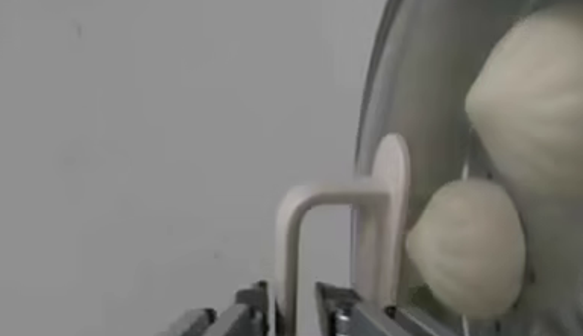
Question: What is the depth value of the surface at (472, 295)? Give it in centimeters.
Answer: 27.1

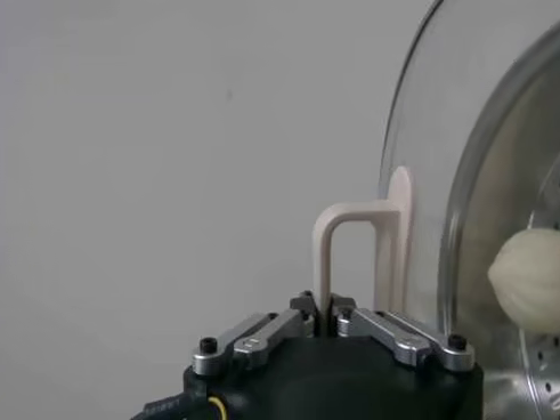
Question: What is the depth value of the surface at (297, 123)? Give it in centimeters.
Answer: 51.6

